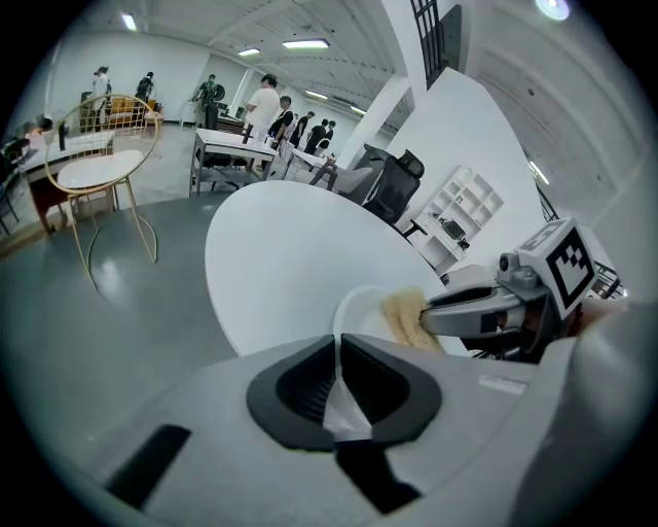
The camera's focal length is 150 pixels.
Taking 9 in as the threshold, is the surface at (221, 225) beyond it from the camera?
No
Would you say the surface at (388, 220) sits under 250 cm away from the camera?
Yes
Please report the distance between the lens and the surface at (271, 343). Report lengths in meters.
0.101 m
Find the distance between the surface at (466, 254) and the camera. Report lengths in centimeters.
231.0 cm
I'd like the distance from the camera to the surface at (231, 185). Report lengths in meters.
1.695 m
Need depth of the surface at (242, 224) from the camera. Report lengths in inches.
6.5 in
